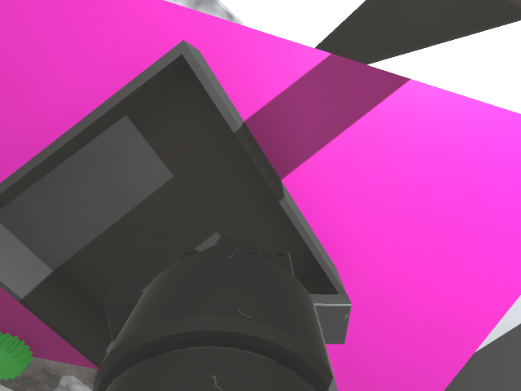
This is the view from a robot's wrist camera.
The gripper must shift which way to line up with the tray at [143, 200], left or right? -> Left.
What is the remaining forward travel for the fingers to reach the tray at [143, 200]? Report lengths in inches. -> 3.4 inches.
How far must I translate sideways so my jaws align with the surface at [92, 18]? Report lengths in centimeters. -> Left: 10.6 centimeters.
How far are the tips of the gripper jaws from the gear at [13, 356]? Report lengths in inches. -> 13.0 inches.
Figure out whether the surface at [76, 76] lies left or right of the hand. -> Left.
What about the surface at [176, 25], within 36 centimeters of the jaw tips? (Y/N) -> Y.
